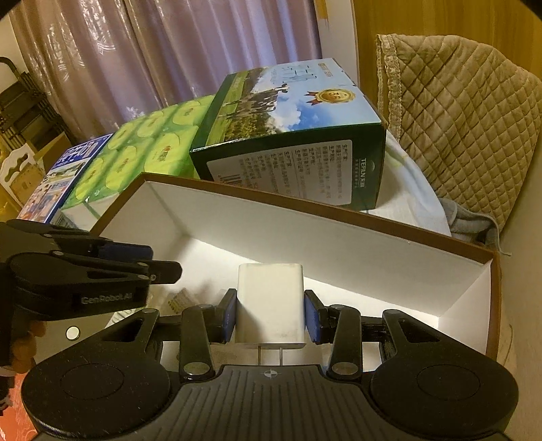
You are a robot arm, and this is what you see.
excess range of the spot at pixel (186, 66) relative to the quilted tan chair cover at (457, 119): 720 mm
the spot at pixel (81, 90) depth beyond the white charger block at (269, 302): 953 mm
farther from camera (the spot at pixel (207, 220) vs the blue printed box at (61, 180)): the blue printed box at (61, 180)
more distant of the spot at pixel (327, 216) / the spot at pixel (129, 330): the spot at pixel (327, 216)
3D dist the quilted tan chair cover at (457, 119) to the spot at pixel (291, 289): 444 mm
the white charger block at (269, 302) → the spot at pixel (327, 216) length: 77 mm
farther of the spot at pixel (311, 280) and the spot at pixel (291, 289): the spot at pixel (311, 280)
